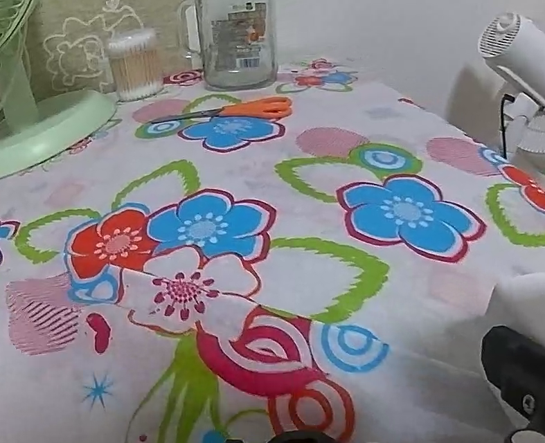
What depth does the camera see pixel (x=172, y=81) at?
a. 911 mm
b. 492 mm
Answer:
b. 492 mm
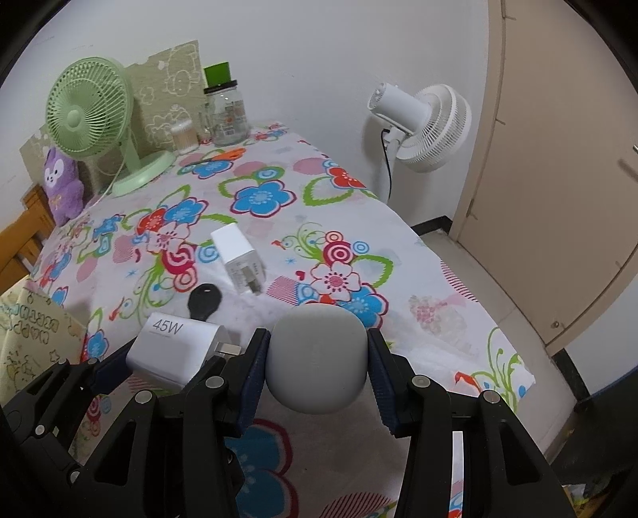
What depth does the camera see pixel (x=294, y=382) at?
a. 96 mm
b. 64 mm
c. 144 mm
Answer:
a. 96 mm
